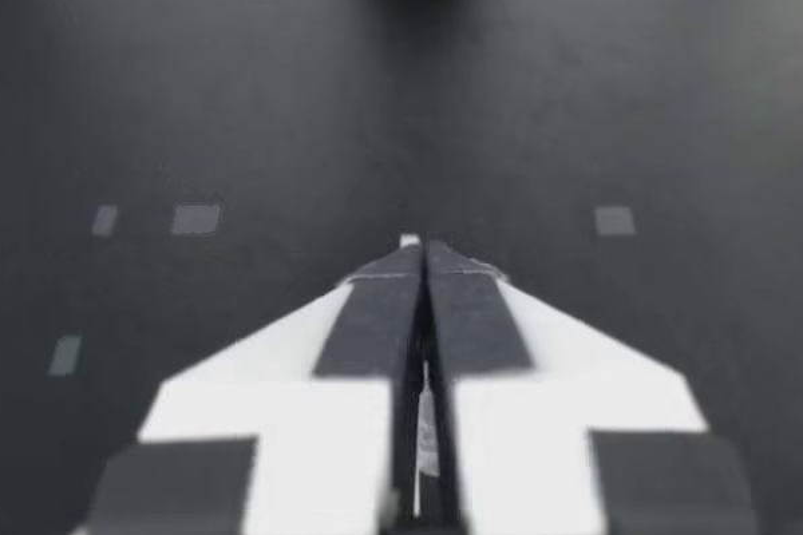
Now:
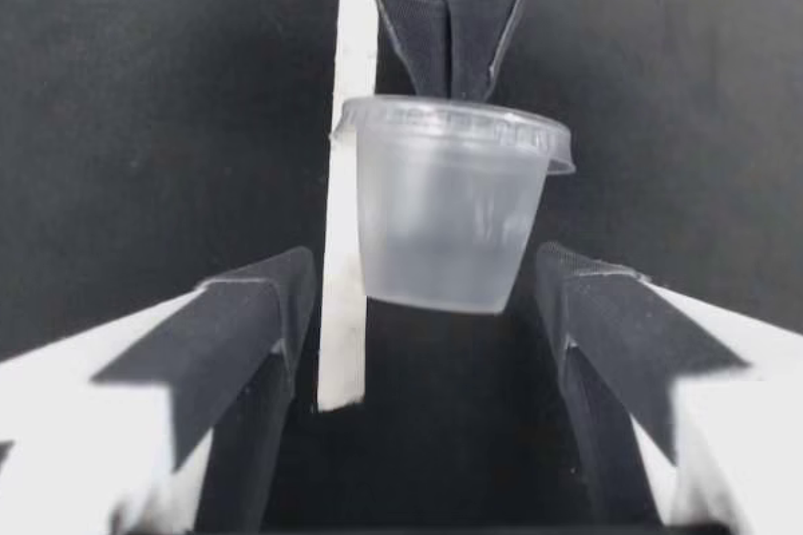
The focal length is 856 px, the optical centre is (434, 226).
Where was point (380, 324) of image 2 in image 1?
[426, 481]
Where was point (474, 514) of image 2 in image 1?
out of view
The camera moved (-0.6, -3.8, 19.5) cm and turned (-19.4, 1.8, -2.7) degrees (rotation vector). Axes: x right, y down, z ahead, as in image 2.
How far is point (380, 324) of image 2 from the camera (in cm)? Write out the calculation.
In image 1: (426, 481)
Lens distortion: small
Without the rotation = (426, 481) rotated by (19.4, -1.8, 2.7) degrees = (395, 183)
Shift in y = 183 - 324 = -141 px
Pixels from centre = 183 - 226 = -43 px
Depth = (focal length * move down - pixels from centre * move ahead) / shift = (856 * (-3.8) - (-43) * 19.5) / (-141) = (-3252.8 - (-838.5)) / (-141) = -2414.3 / (-141) = 17.1 cm
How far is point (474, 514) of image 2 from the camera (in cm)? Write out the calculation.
In image 1: out of view, so can't triangulate
Estimated depth ~ 15.8 cm
